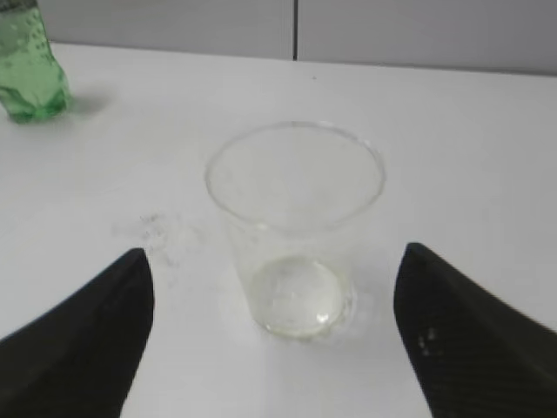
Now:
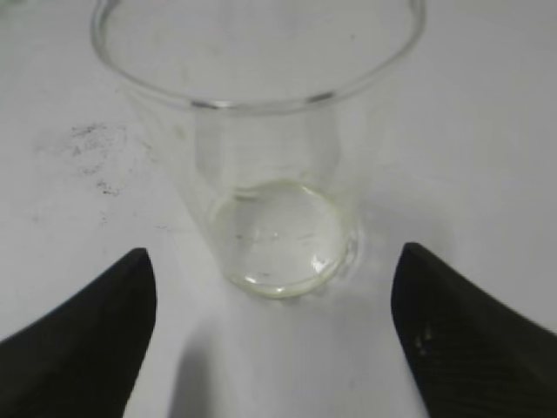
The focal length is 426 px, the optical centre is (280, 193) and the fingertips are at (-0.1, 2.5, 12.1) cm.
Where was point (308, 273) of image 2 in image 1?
[317, 322]
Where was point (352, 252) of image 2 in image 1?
[347, 307]
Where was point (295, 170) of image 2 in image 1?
[309, 252]
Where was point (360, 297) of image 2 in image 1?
[354, 338]
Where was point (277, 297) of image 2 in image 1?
[296, 337]
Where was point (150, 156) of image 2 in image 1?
[199, 237]
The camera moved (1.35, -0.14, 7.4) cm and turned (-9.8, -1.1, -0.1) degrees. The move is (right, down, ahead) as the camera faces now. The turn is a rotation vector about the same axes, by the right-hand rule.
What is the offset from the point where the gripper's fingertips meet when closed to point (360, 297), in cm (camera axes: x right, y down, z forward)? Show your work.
In image 1: (354, 338)
Lens distortion: small
Without the rotation = (354, 338) rotated by (9.8, 1.1, 0.1) degrees = (359, 261)
Shift in y = 261 − 297 = -36 px
Pixels from centre = 261 − 193 = 68 px
Depth = (focal length × move down − pixels from centre × move ahead) / shift = (426 × (-0.14) − 68 × 7.4) / (-36) = (-59.64 − 503.2) / (-36) = -562.84 / (-36) = 15.6 cm
Right of the camera = (x − centre x) × depth / focal length = (360 − 280) × 15.6 / 426 = 2.9 cm
Down from the camera = (y − centre y) × depth / focal length = (297 − 193) × 15.6 / 426 = 3.8 cm
From the fingertips = (right, down, depth) − fingertips = (2.9, 3.8, 15.6) − (-0.1, 2.5, 12.1) = (3.0, 1.3, 3.5) cm
Would closing now pinch that exact spot? no
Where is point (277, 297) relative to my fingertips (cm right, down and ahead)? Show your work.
In image 1: (296, 337)
Lens distortion: small
Without the rotation = (296, 337) rotated by (9.8, 1.1, 0.1) degrees = (303, 260)
Shift in y = 260 − 297 = -37 px
Pixels from centre = 260 − 193 = 67 px
Depth = (focal length × move down − pixels from centre × move ahead) / shift = (426 × (-0.14) − 67 × 7.4) / (-37) = (-59.64 − 495.8) / (-37) = -555.44 / (-37) = 15.0 cm
Right of the camera = (x − centre x) × depth / focal length = (277 − 280) × 15.0 / 426 = -0.1 cm
Down from the camera = (y − centre y) × depth / focal length = (297 − 193) × 15.0 / 426 = 3.7 cm
From the fingertips = (right, down, depth) − fingertips = (-0.1, 3.7, 15.0) − (-0.1, 2.5, 12.1) = (0.0, 1.2, 2.9) cm
Would closing now pinch that exact spot? no
